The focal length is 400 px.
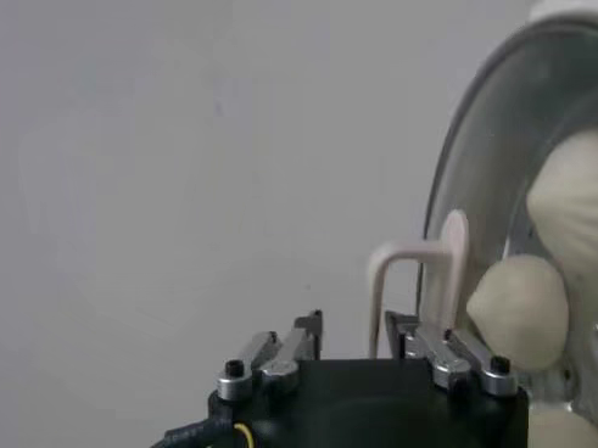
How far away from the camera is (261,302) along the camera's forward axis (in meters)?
0.547

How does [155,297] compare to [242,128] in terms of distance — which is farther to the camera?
[155,297]

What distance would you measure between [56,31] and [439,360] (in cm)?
58.6

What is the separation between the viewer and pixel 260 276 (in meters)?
0.542

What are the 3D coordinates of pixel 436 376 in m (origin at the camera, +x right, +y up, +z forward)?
(0.054, -0.060, 0.152)

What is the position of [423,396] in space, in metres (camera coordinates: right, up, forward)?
(0.046, -0.064, 0.144)

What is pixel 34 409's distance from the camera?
23.28 inches

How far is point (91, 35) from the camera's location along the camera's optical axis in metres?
0.520

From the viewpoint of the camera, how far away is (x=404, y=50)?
489 mm

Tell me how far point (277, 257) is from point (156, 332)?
7.81 inches

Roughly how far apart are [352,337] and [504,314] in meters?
0.305

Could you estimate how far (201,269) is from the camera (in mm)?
545

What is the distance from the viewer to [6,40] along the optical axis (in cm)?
52.2

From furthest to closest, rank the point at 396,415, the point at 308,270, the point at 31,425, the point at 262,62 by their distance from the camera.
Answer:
1. the point at 31,425
2. the point at 308,270
3. the point at 262,62
4. the point at 396,415

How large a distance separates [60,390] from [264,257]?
34.9cm

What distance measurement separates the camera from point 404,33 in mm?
487

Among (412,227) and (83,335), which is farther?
(83,335)

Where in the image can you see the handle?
[413, 248]
